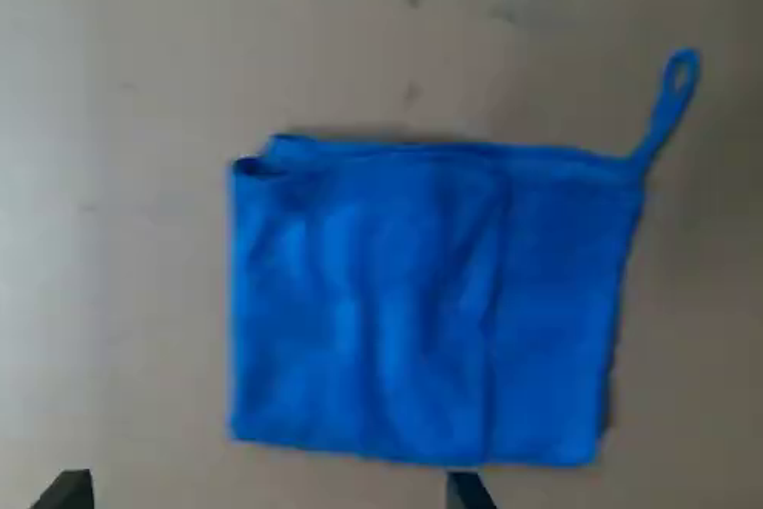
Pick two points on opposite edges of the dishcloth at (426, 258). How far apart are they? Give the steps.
Real span ≈ 16.9 cm
Opposite edges: (230, 258), (626, 258)
Span in pixels = 626 − 230 = 396 px
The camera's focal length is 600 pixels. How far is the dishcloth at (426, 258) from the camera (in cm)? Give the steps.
Depth = focal length × real span / span in pixels = 600 × 16.9 / 396 = 25.6 cm
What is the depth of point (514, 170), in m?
0.243
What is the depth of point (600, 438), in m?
0.279
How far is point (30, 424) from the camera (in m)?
0.294
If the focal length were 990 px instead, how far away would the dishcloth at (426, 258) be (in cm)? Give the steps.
Depth = focal length × real span / span in pixels = 990 × 16.9 / 396 = 42.2 cm
